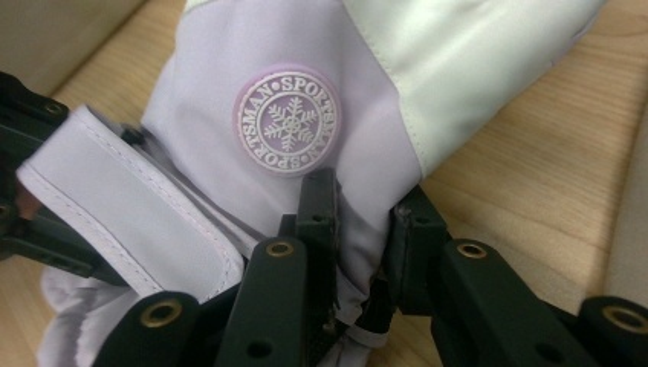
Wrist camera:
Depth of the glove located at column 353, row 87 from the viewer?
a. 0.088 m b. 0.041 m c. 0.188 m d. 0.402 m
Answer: a
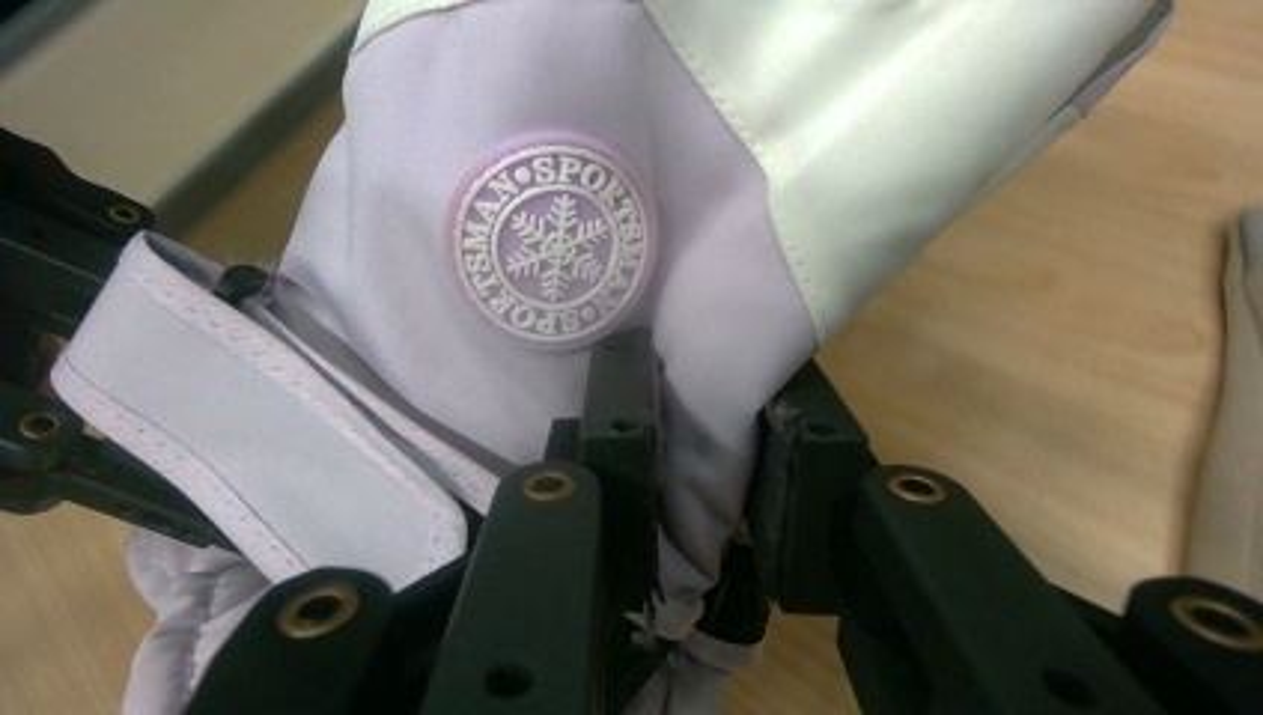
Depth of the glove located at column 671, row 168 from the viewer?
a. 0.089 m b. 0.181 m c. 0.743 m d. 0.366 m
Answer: a
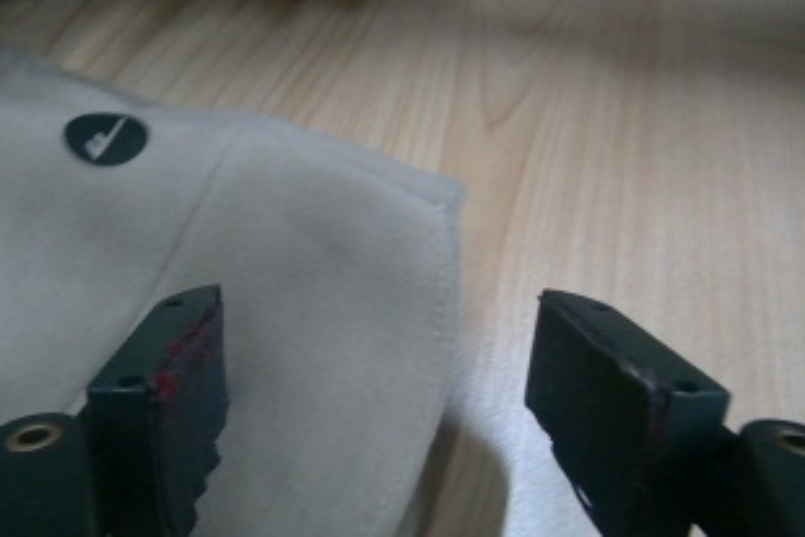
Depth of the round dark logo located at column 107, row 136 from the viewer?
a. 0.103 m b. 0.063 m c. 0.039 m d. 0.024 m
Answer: a
